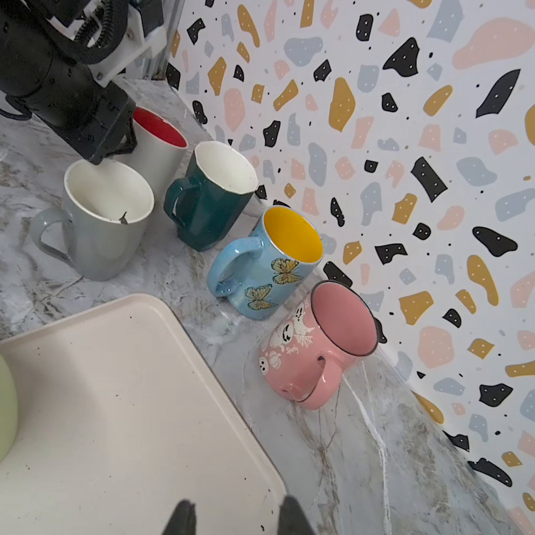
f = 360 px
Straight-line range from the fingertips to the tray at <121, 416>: 0.268 m.
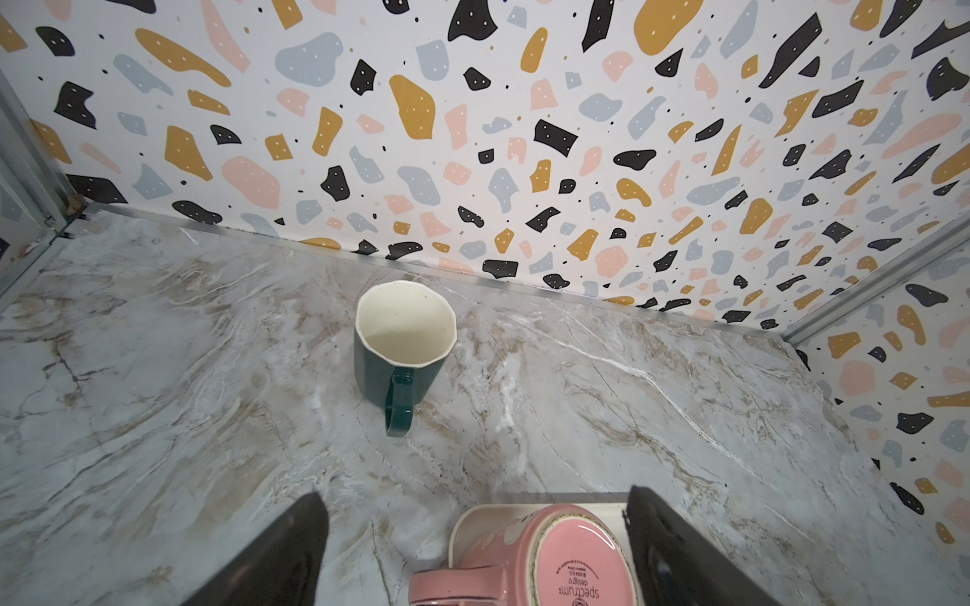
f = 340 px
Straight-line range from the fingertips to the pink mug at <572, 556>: 0.158 m.
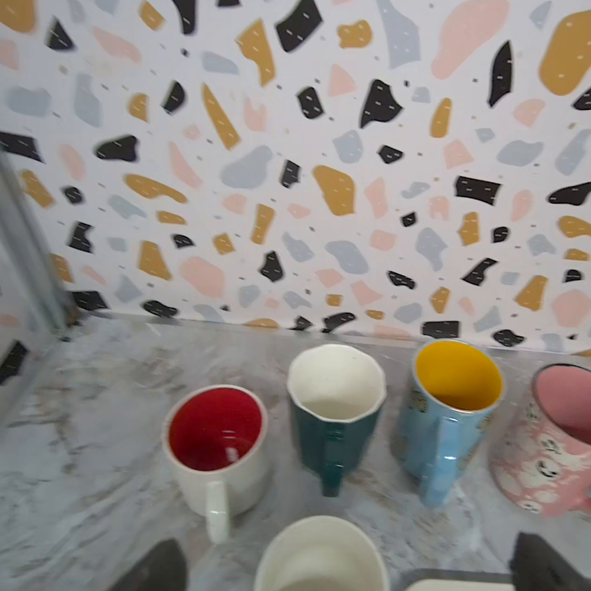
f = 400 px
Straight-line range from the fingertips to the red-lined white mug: 0.319 m.
